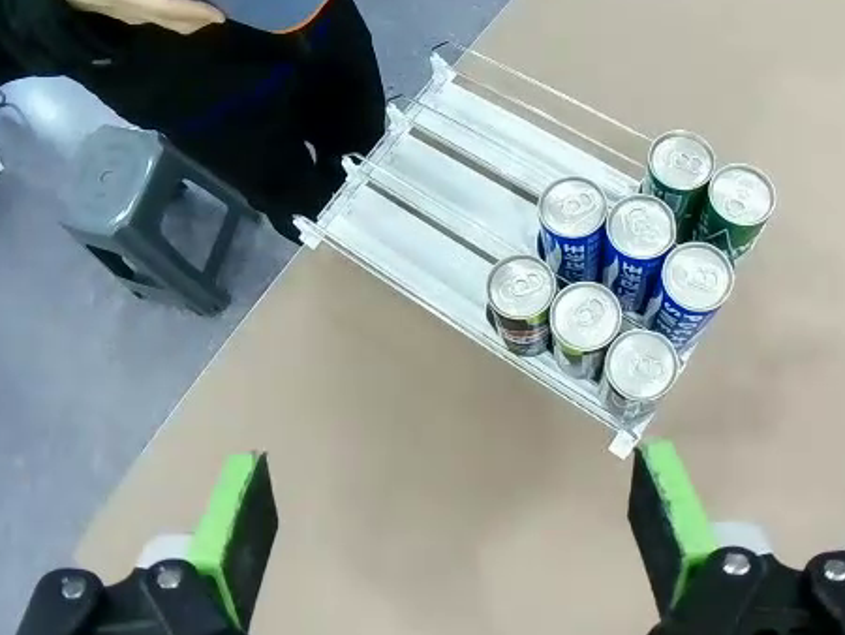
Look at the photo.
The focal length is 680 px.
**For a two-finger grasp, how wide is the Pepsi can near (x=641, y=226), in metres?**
~0.041 metres.

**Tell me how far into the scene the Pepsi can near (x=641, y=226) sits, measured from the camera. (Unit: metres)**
~0.477 metres.

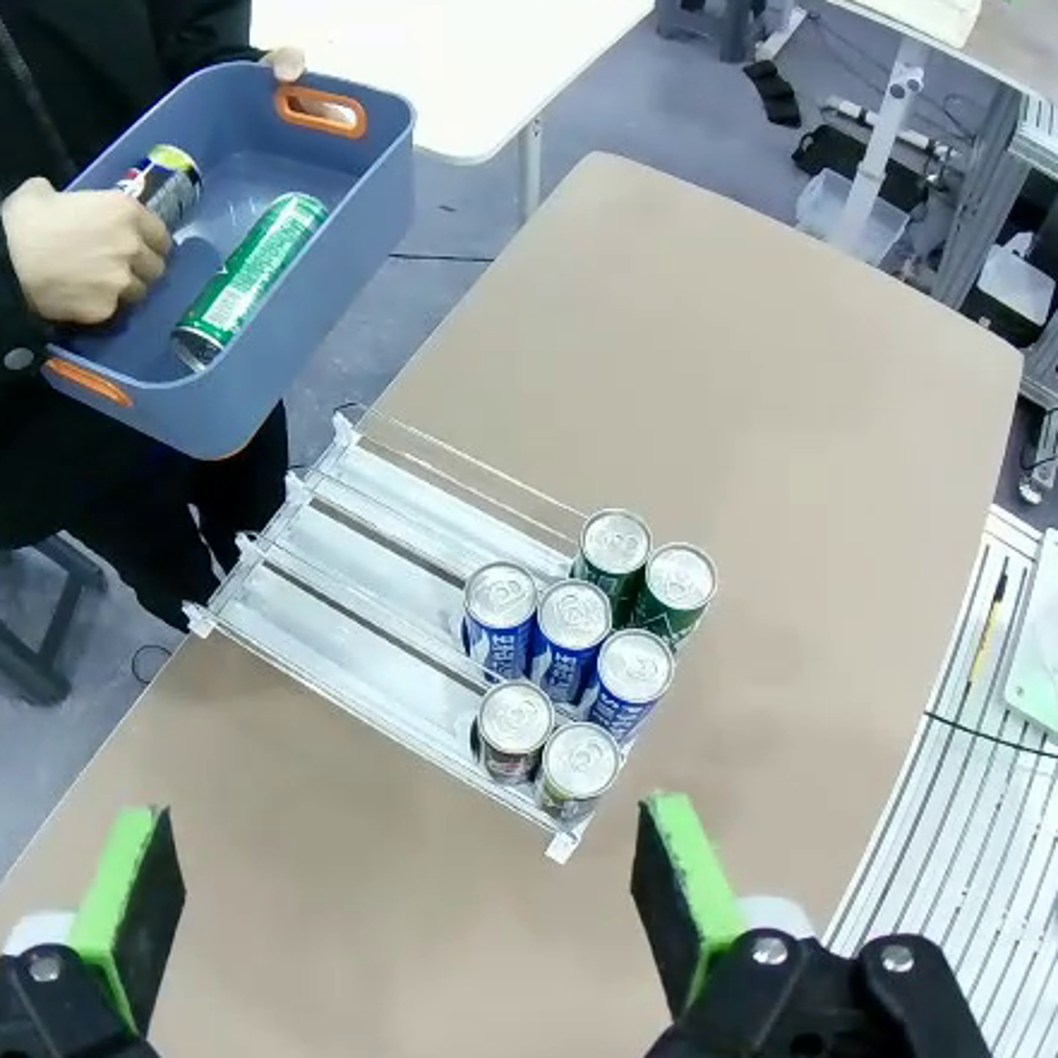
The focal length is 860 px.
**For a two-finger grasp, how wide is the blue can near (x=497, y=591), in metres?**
~0.049 metres.

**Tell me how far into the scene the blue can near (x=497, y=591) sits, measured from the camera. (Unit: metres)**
~0.594 metres.

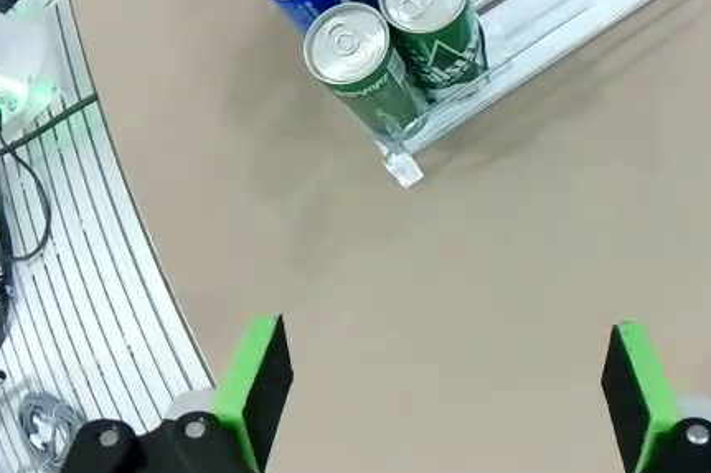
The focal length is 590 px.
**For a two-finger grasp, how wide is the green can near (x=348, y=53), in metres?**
~0.043 metres.

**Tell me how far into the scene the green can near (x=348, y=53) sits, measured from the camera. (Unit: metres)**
~0.334 metres.

